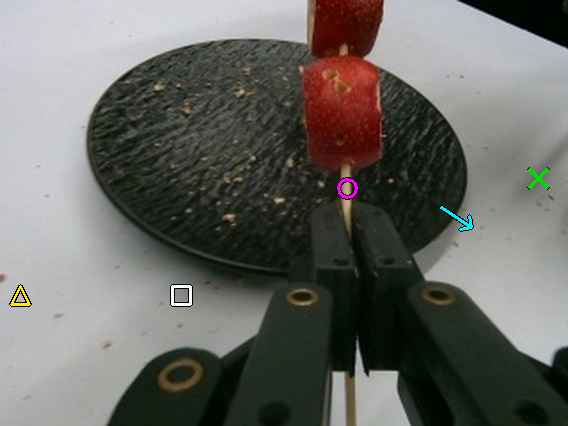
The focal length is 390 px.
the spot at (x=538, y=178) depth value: 250 mm
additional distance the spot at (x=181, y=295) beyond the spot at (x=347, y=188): 68 mm
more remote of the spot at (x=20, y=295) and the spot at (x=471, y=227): The spot at (x=471, y=227)
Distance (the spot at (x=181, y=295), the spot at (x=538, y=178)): 239 mm
